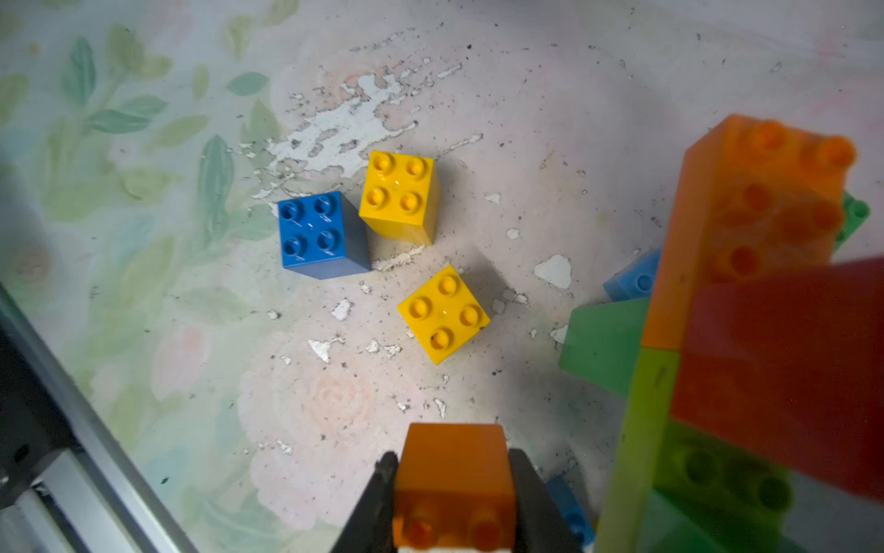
Operator: i wonder if the small orange plastic studded brick near (x=443, y=314) is wider than 10 millimetres
Answer yes or no.
Robot: yes
